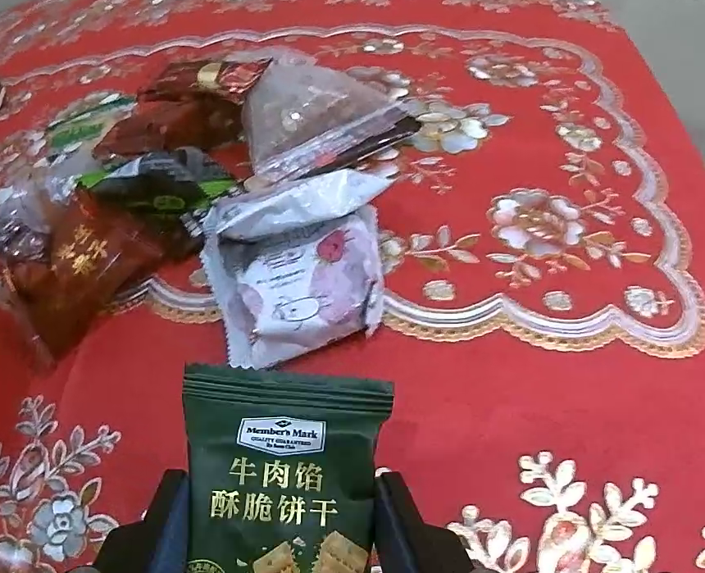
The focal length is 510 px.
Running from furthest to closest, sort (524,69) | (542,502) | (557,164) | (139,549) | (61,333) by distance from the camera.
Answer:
(524,69) → (557,164) → (61,333) → (542,502) → (139,549)

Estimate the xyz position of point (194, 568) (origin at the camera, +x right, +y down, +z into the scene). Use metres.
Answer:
(-0.033, 0.061, 0.093)

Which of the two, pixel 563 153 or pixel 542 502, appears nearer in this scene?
pixel 542 502

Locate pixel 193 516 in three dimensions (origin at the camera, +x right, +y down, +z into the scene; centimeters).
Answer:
(-3.5, 5.0, 9.9)

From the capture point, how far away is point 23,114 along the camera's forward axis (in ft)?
1.117

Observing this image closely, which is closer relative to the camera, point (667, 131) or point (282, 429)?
point (282, 429)

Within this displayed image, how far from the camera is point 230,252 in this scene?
0.197 metres

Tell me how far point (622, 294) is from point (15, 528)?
27.4cm

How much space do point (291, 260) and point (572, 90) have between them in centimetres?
23.8

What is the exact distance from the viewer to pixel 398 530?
0.089 meters

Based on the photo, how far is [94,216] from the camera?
200mm

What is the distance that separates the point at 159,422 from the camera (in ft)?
0.581

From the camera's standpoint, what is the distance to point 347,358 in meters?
0.191

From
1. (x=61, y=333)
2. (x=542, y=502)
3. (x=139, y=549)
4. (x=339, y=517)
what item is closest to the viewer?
(x=139, y=549)

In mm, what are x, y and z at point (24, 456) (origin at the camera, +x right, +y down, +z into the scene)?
(-135, 67, 169)

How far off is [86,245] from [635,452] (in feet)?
0.766

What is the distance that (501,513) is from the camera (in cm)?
15.3

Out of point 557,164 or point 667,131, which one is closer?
point 557,164

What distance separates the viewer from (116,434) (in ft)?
0.572

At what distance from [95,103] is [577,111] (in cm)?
33.2

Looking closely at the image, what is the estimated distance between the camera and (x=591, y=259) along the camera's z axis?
0.215m

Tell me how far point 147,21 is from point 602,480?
0.508m
